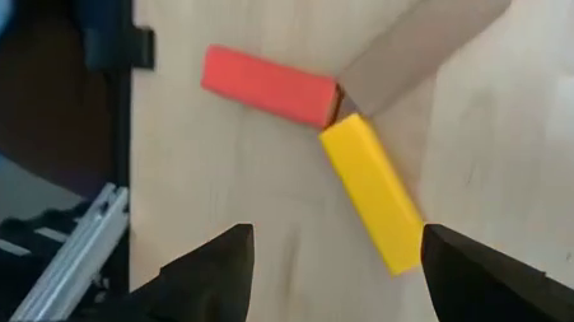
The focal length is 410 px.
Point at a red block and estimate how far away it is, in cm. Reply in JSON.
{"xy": [270, 85], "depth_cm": 20.3}
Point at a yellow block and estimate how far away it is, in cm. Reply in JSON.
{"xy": [372, 210], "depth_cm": 18.7}
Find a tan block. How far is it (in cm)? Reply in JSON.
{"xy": [423, 32], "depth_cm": 17.4}
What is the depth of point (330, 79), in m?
0.19
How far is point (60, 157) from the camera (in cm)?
27.0
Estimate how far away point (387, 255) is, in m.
0.19
